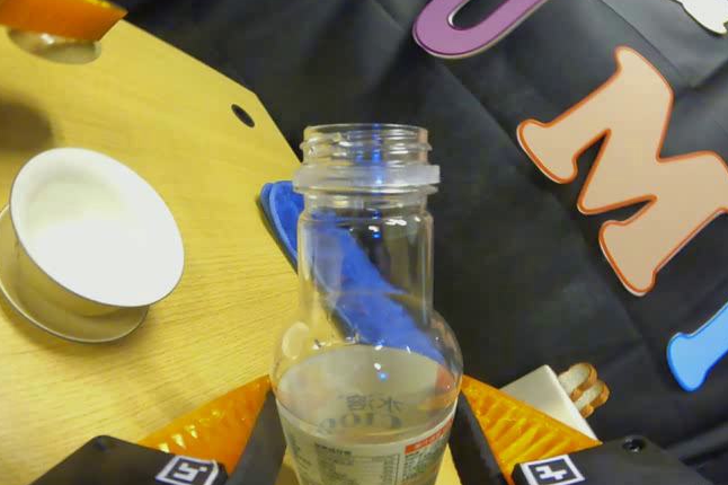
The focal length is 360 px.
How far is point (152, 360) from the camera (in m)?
0.163
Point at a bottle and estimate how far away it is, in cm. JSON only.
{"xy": [369, 359], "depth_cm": 9.1}
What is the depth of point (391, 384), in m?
0.089
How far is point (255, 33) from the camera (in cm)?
55.5
